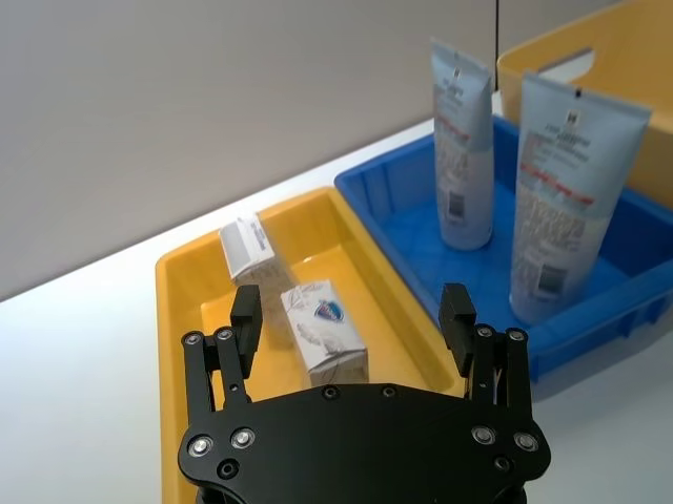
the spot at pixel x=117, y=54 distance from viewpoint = 40 centimeters
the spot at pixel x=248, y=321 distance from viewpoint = 16 centimeters
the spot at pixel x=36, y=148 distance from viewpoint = 42 centimeters
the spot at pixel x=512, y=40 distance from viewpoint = 60 centimeters
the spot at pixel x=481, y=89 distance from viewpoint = 26 centimeters
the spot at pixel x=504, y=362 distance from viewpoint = 14 centimeters
